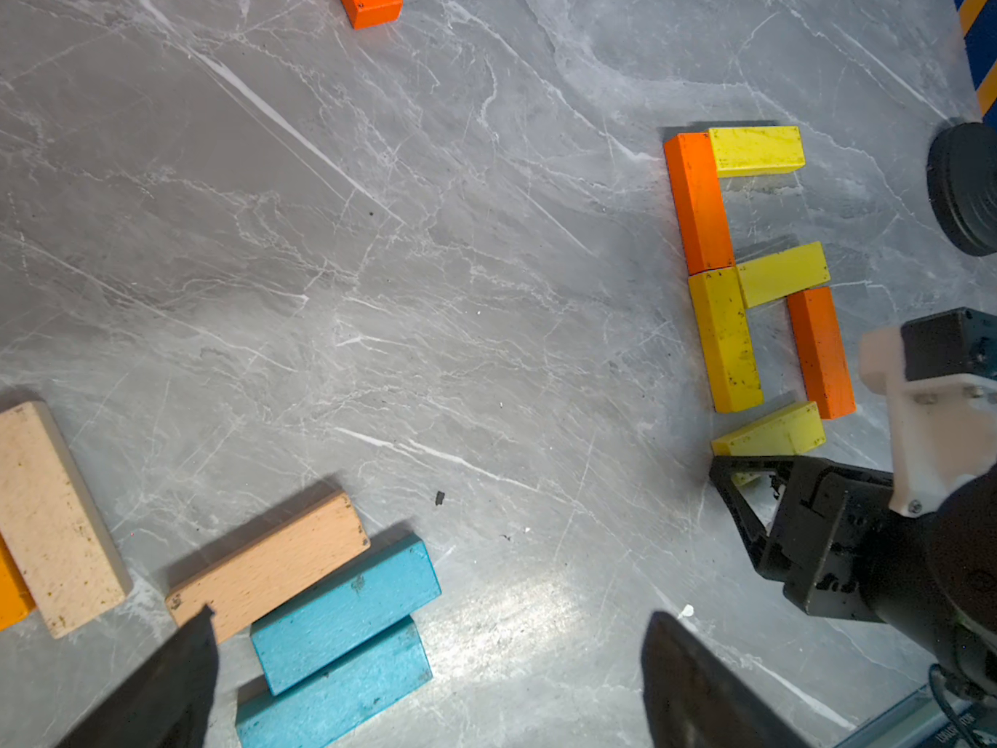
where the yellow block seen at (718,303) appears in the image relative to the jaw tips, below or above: Above
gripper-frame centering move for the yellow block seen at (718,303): Right: 192 mm, down: 27 mm
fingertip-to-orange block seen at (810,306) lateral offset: Right: 276 mm
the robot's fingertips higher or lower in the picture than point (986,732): Higher
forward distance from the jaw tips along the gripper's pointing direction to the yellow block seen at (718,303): 249 mm
